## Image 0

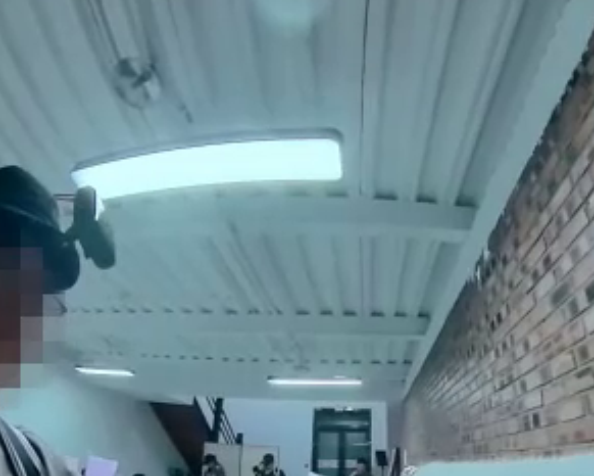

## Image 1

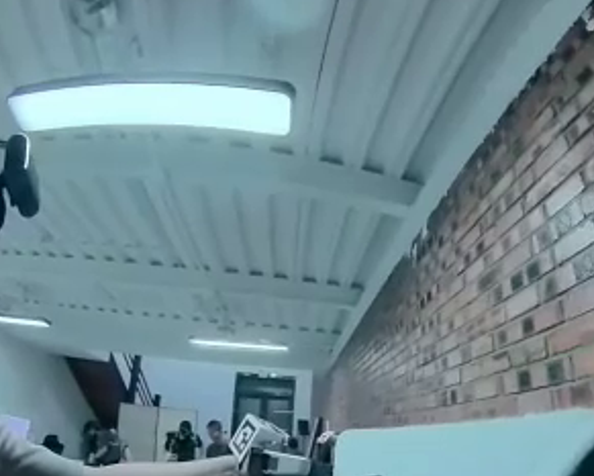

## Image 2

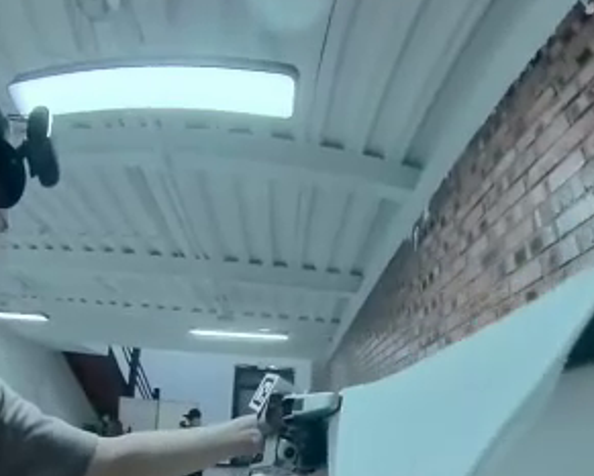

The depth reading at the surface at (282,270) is 3.1 meters.
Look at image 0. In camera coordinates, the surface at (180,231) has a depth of 2.0 meters.
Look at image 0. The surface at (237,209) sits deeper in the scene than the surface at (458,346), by 0.4 meters.
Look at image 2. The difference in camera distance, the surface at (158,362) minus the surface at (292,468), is 6.1 meters.
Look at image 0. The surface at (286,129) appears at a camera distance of 1.1 meters.
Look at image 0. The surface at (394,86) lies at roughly 1.3 meters from the camera.
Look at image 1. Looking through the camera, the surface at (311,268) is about 2.8 meters away.
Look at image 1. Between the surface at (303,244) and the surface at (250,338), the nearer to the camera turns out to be the surface at (303,244).
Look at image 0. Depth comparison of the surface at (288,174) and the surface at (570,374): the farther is the surface at (288,174).
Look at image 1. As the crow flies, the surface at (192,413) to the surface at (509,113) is 7.1 meters.
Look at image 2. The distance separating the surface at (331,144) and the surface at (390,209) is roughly 0.7 meters.
